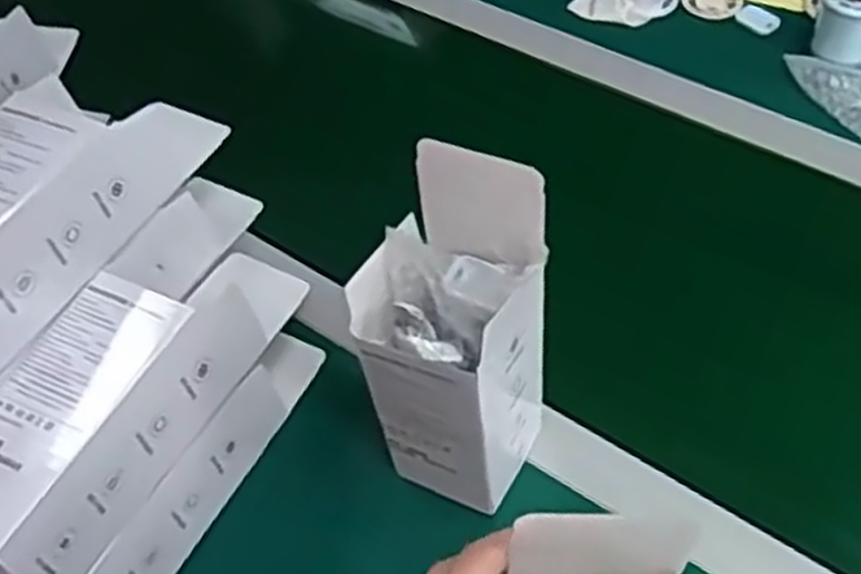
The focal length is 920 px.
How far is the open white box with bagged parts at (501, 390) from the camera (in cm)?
52.7
